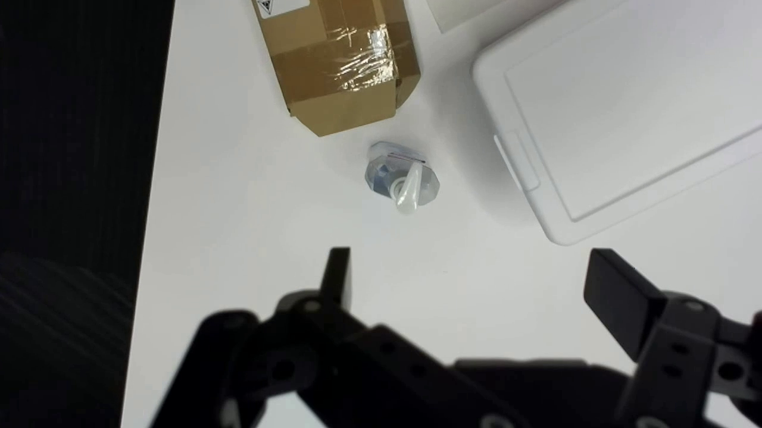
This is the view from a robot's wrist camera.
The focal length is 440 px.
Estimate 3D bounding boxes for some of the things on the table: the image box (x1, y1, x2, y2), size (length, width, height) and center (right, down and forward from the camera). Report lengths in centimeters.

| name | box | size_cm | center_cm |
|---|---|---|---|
| clear pump bottle | [366, 141, 440, 215] | [7.0, 4.8, 13.2] | [2.1, -4.4, 45.5] |

